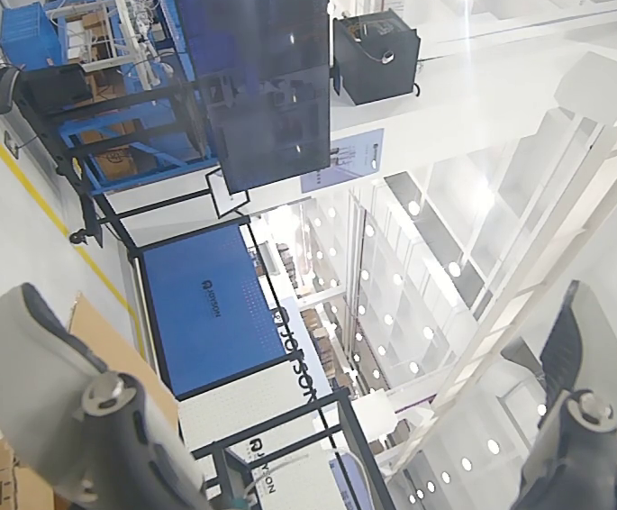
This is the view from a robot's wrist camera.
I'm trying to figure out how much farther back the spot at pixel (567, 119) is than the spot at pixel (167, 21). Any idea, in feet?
2.6
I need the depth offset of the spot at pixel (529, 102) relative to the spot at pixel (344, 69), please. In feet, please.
1.9
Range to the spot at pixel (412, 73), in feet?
12.1
